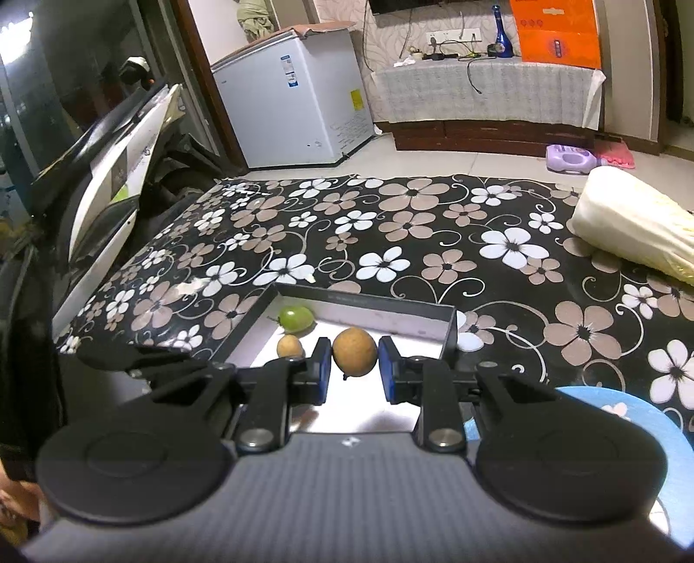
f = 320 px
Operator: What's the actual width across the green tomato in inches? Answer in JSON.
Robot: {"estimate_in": 1.2}
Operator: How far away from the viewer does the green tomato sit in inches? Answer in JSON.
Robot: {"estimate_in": 11.1}
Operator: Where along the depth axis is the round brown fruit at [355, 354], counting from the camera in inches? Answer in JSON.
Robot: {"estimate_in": 5.2}
